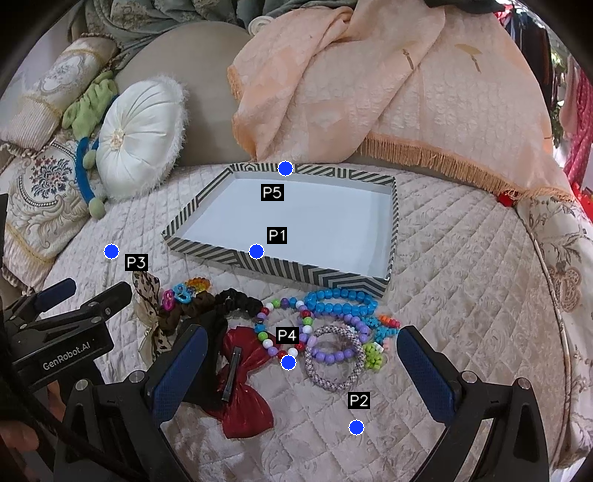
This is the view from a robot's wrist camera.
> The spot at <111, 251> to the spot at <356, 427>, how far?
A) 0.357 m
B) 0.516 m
B
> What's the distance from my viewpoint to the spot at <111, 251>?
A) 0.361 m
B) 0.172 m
A
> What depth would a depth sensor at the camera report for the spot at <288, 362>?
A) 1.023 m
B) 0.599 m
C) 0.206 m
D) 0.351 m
C
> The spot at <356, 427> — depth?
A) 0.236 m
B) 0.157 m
B
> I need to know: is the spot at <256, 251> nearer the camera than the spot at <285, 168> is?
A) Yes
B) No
A
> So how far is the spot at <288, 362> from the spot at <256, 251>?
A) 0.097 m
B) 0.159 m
B
